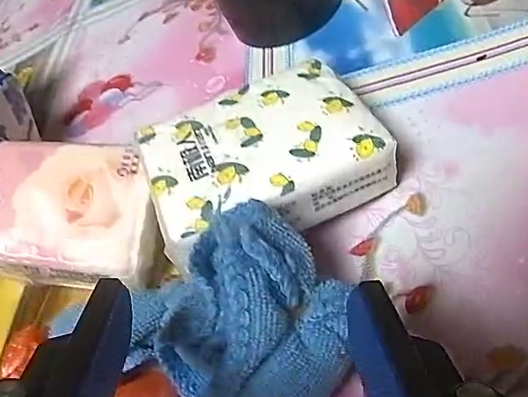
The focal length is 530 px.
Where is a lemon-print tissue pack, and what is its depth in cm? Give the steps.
Pixel: (290, 142)
Edge pixels: (154, 206), (376, 116)
Apparent size = √((376 − 154)² + (206 − 116)²) = 240 px
Physical size ≈ 7.4 cm
Depth = focal length × physical size / apparent size = 530 × 7.4 / 240 = 16.3 cm
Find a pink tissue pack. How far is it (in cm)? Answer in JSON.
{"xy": [50, 212], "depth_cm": 18.8}
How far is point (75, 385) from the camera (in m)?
0.081
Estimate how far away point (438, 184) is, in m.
0.164
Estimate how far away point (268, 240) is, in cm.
13.6
